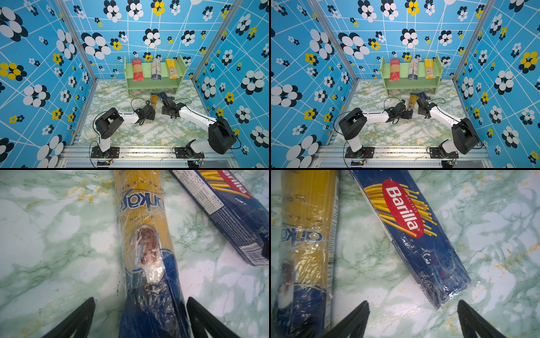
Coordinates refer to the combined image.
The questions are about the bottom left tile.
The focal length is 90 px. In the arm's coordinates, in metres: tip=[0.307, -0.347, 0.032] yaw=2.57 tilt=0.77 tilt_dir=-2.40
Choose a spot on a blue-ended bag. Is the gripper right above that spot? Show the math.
Blue-ended bag: at (145, 231)
Going straight down, the gripper lands at: (139, 302)
Error right in the picture: about 0.002 m
Error up in the picture: about 0.065 m
Picture right, in the arm's axes = (cos(yaw), sin(yaw)) = (cos(2.57), sin(2.57)) = (-0.841, 0.541)
Picture up, in the arm's axes = (-sin(yaw), cos(yaw)) = (-0.541, -0.841)
Move = error right * picture right + error up * picture up = 0.002 * (-0.841, 0.541) + 0.065 * (-0.541, -0.841) = (-0.037, -0.054) m
Target = tip + move = (0.307, -0.347) + (-0.037, -0.054) = (0.270, -0.401) m
Distance to move = sqrt((-0.037)^2 + (-0.054)^2) = 0.065 m
Lined up (within 0.02 m)? 0.065 >= 0.02, so no
